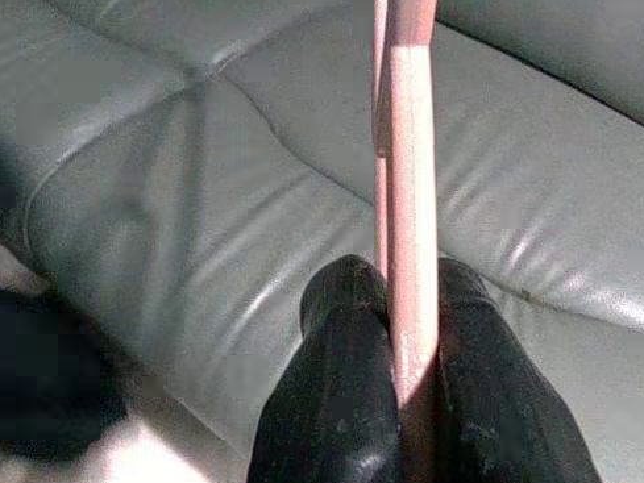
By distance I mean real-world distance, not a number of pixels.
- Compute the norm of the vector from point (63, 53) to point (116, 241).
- 24.5 cm
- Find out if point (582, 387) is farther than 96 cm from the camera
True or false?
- false
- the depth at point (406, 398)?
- 6.4 cm
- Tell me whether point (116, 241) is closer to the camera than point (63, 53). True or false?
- true
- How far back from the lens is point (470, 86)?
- 58.4 cm
